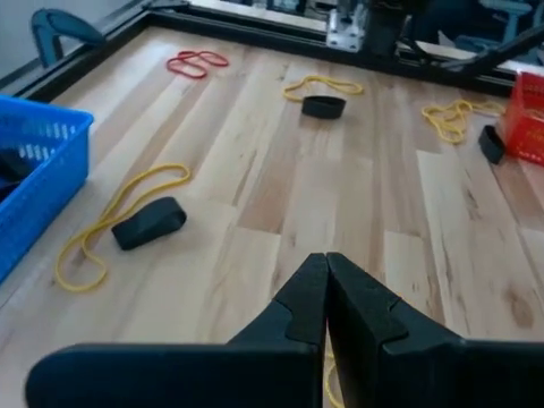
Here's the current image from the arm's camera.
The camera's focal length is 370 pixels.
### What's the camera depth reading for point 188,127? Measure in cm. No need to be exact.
About 40 centimetres

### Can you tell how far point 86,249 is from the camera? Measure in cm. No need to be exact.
About 28 centimetres

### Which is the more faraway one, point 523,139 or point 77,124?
Point 523,139

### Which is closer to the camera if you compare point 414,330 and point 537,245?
Point 414,330

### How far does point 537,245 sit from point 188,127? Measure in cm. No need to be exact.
About 37 centimetres

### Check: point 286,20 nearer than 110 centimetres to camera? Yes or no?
Yes

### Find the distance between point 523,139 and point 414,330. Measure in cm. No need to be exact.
About 46 centimetres

